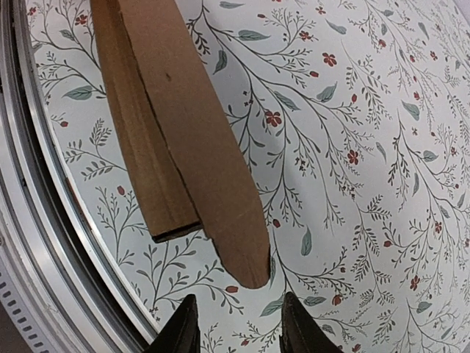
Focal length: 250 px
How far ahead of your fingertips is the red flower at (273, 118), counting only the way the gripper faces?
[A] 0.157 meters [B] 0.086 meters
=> A
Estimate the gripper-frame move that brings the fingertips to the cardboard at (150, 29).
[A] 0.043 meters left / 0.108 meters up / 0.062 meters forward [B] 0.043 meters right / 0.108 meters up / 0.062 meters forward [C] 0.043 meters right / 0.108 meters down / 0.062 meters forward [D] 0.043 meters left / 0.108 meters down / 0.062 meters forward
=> A
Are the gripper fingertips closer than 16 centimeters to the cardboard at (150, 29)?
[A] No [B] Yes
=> B
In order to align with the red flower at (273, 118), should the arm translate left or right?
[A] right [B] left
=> A
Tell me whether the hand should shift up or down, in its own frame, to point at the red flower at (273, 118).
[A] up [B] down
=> A
